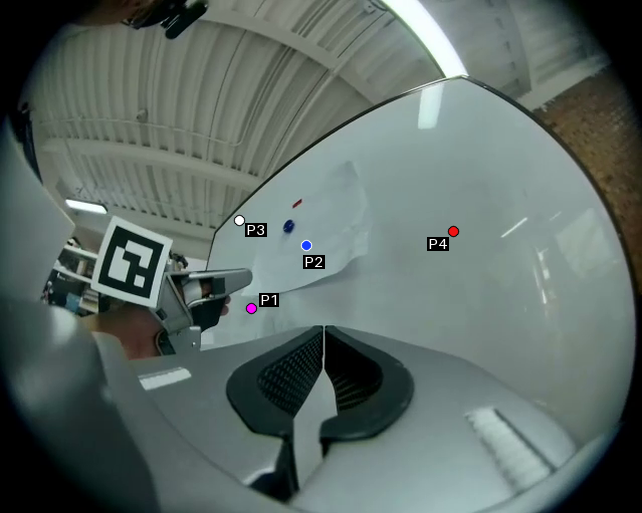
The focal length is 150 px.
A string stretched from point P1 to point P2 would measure 7.7 inches.
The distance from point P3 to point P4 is 23.7 inches.
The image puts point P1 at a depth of 12.4 inches.
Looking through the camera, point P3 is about 20.5 inches away.
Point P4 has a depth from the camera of 5.3 inches.
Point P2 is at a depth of 10.4 inches.
